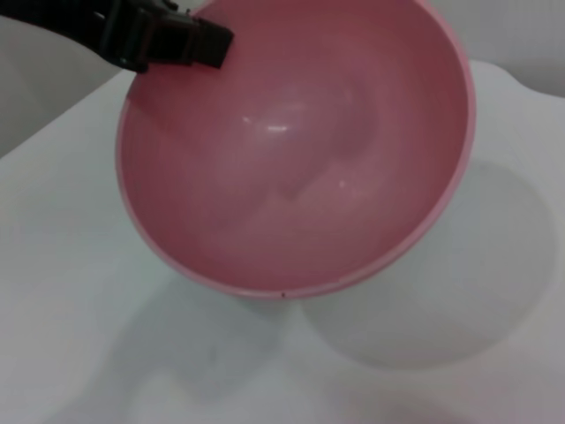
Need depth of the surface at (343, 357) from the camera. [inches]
Around 11.6 inches.
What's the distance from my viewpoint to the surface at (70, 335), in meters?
About 0.367 meters.
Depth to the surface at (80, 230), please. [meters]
About 0.446 meters from the camera.
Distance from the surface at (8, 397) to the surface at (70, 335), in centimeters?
I get 5.2 centimeters.
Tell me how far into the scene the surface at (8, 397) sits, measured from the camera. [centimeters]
Depth: 34.5 centimeters.
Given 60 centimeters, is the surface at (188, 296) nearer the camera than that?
Yes.
